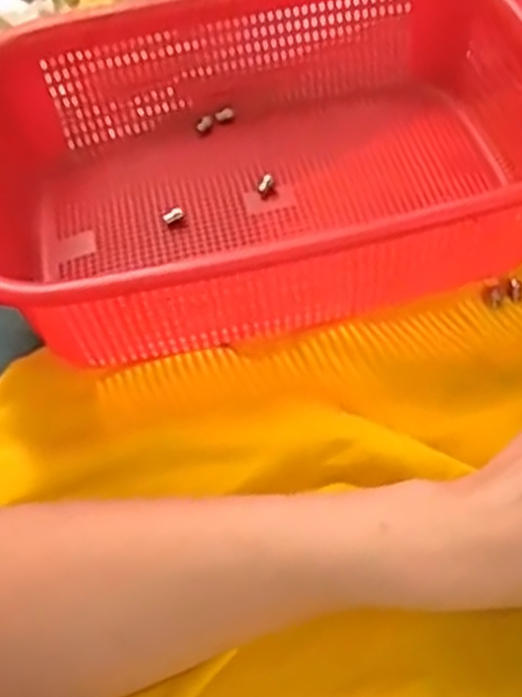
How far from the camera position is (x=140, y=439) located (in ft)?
1.107

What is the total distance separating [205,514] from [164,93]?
29.1 centimetres

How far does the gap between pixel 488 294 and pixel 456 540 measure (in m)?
0.158

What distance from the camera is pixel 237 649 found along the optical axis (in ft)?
0.936

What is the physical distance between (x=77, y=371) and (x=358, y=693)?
19.3 centimetres

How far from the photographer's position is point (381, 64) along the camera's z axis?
0.471 m

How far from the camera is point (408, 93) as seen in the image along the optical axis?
469mm

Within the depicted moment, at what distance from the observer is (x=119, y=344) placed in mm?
366

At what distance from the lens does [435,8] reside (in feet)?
1.471

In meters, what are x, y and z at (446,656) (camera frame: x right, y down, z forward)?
(0.069, 0.115, 0.280)

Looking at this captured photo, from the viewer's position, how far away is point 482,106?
1.456 ft

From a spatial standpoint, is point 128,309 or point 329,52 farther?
point 329,52

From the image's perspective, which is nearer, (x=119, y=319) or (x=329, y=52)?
(x=119, y=319)

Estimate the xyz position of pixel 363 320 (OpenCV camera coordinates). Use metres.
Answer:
(0.049, -0.013, 0.376)

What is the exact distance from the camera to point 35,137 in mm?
453

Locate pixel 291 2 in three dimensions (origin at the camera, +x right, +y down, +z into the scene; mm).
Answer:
(17, -188, 445)

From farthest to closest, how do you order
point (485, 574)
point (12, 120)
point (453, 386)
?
point (12, 120) > point (453, 386) > point (485, 574)

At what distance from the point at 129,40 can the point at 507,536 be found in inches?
13.28

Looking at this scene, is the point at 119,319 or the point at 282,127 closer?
the point at 119,319

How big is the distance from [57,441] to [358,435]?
0.135 metres

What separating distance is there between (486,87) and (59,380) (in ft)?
0.927

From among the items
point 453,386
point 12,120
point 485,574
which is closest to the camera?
point 485,574

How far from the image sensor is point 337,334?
0.373 m
